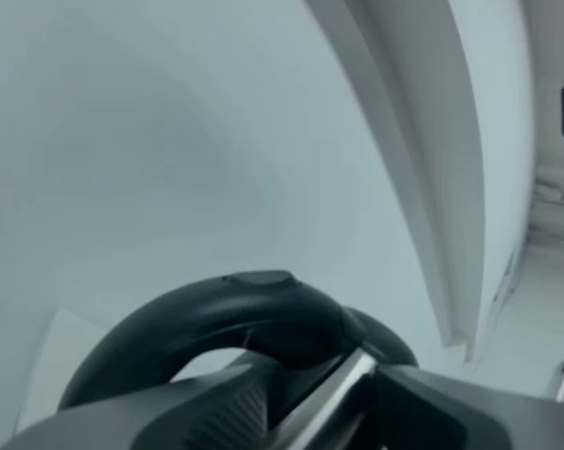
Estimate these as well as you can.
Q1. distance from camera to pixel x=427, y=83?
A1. 34.7 centimeters

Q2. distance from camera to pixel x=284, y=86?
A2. 31.2 centimeters

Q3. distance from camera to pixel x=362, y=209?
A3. 43.0 centimeters

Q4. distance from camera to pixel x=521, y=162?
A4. 60.3 centimeters

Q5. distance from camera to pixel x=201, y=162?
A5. 29.2 centimeters

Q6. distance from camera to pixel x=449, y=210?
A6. 52.3 centimeters

